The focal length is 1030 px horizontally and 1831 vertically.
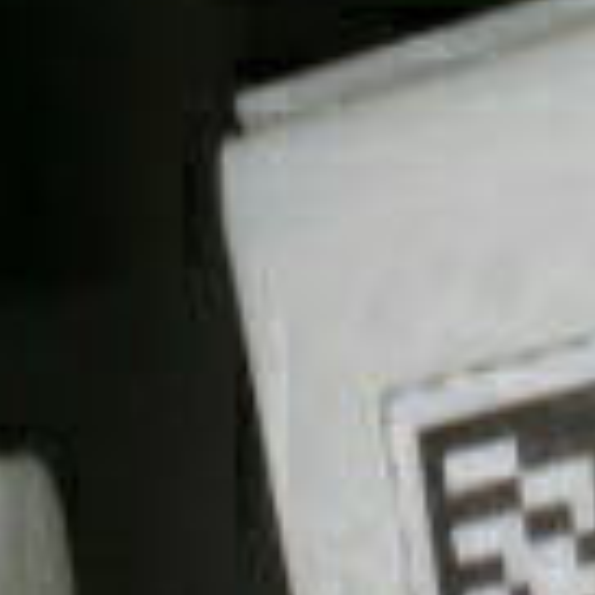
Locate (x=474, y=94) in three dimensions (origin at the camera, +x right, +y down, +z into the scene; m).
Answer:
(0.017, -0.011, 0.096)

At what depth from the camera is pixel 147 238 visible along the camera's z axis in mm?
118

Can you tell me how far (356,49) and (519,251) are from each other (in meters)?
0.02

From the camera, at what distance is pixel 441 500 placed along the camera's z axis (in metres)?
0.11

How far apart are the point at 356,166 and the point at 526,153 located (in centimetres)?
1.6

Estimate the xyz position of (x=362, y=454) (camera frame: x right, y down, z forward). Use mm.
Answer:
(7, 9, 107)

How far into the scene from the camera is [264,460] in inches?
4.84

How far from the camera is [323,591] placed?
0.366ft

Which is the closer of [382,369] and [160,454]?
[382,369]

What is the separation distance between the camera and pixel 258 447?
12.2 cm

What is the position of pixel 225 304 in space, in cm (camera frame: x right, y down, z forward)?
(-0.8, 0.0, 11.8)

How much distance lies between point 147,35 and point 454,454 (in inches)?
1.59

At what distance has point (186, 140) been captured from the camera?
11.4 cm

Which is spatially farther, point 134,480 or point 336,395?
point 134,480

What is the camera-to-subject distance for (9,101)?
0.12 metres

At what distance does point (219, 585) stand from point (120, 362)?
2.0 centimetres

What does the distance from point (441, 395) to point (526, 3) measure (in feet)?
0.08

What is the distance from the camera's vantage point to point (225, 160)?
102 millimetres

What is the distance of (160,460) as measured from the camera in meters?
0.12

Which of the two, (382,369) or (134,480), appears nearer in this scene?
(382,369)
